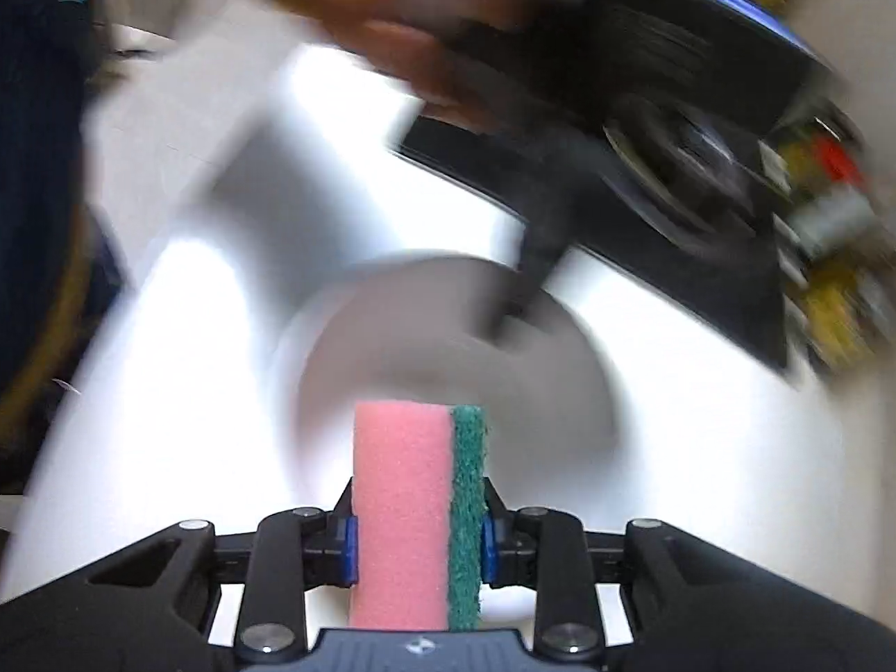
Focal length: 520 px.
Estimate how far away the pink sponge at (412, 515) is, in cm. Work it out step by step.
Real span ≈ 2.0 cm
Edge pixels: (354, 514), (448, 516)
Span in the image = √((448 - 354)² + (516 - 514)²) = 94 px
Distance from the camera = focal length × real span / span in the image = 520 × 2.0 / 94 = 11.1 cm
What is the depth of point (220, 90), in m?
1.34
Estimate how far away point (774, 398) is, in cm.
37.6
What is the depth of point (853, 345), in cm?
35.7
